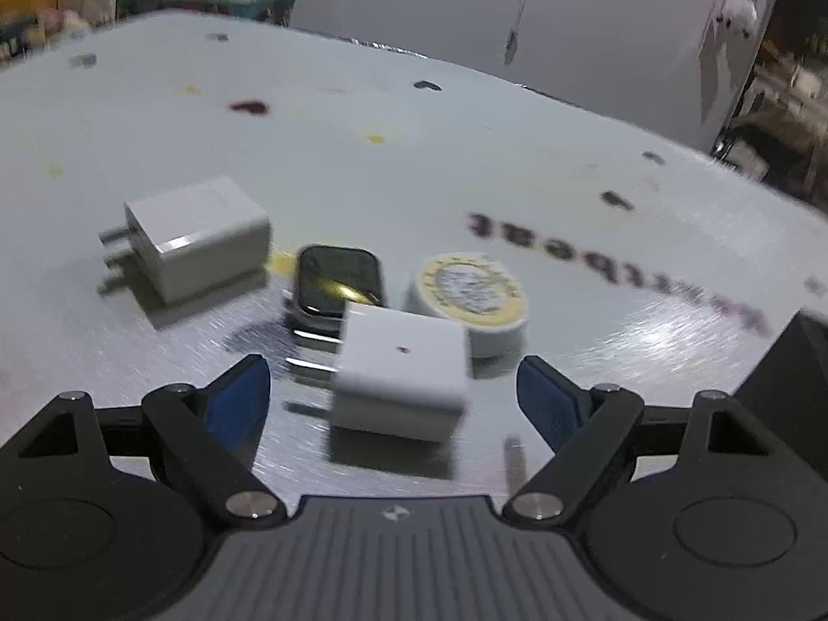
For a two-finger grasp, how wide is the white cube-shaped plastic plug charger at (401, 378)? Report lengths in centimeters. 4.1 centimeters.
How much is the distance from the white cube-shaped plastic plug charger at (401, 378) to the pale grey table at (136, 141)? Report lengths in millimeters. 240 millimeters.
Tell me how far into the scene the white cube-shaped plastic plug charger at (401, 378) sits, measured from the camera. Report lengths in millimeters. 141 millimeters.
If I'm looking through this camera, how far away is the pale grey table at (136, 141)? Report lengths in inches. 10.8 inches.
